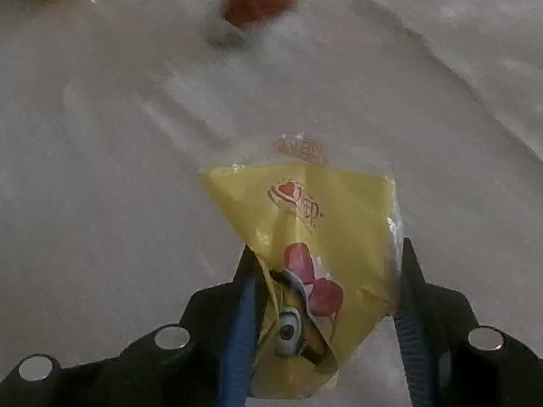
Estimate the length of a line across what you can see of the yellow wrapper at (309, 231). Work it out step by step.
Real size ≈ 5.9 cm
Opposite edges: (287, 134), (341, 365)
Size in the image = sqrt((341 - 287)^2 + (365 - 134)^2) = 237 px
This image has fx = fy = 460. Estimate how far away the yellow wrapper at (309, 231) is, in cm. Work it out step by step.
Depth = focal length * real size / size in the image = 460 * 5.9 / 237 = 11.5 cm
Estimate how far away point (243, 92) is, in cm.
22.8
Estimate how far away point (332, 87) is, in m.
0.218
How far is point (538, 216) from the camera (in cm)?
17.2
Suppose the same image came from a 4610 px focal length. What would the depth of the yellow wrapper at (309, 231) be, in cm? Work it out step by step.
Depth = focal length * real size / size in the image = 4610 * 5.9 / 237 = 114.8 cm
